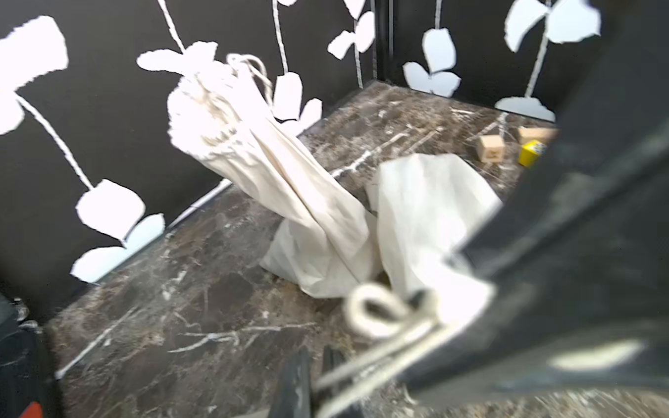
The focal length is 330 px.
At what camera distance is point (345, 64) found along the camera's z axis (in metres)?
0.746

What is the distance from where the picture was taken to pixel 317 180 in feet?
0.925

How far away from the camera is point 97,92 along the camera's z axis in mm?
404

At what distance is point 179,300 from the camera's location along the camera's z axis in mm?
433

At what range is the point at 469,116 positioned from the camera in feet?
2.140

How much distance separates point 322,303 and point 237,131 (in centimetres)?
25.2

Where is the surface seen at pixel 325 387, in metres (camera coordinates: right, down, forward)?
(-0.002, 0.038, 0.081)

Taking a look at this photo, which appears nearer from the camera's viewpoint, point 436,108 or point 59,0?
point 59,0

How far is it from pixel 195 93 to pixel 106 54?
0.867 feet

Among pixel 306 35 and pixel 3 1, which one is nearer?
pixel 3 1

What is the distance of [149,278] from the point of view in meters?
0.464

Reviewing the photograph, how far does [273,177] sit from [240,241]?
27.4 centimetres

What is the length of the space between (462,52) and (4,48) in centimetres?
75.8

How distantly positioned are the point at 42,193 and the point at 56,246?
76 millimetres

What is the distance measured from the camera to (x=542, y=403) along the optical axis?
0.322 metres

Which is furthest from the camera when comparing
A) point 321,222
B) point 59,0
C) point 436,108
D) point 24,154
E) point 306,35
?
point 436,108

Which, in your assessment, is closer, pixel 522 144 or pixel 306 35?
pixel 522 144

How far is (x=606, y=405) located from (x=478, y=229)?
365 millimetres

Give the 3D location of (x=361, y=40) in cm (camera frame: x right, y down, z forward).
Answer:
(6.2, -37.4, 75.9)

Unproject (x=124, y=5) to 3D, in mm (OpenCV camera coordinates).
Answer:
(-267, -241, 387)

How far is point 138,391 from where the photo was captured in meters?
0.360

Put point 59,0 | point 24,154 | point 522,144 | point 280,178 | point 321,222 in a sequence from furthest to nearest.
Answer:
point 522,144, point 24,154, point 59,0, point 321,222, point 280,178

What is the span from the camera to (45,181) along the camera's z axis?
0.401 meters
